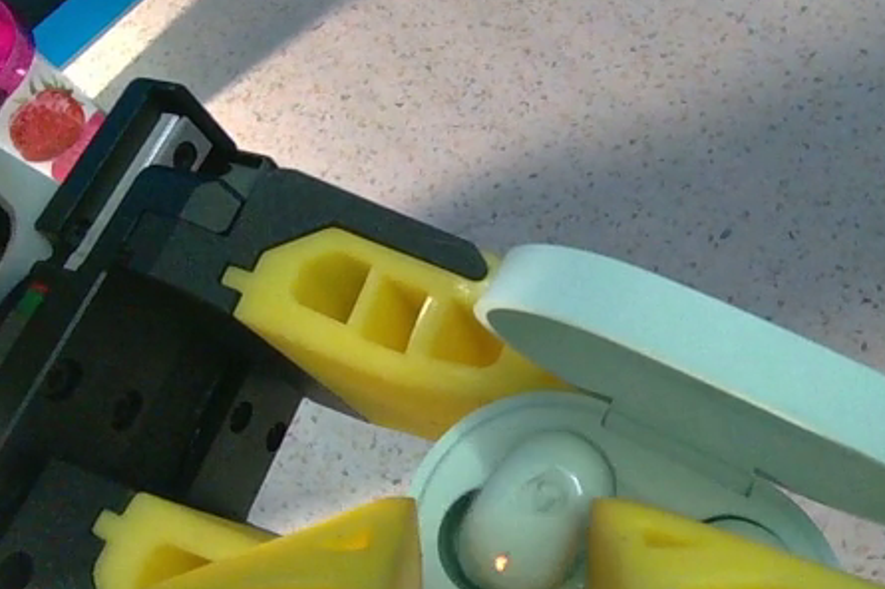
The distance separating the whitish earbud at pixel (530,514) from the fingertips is 0.6 cm.
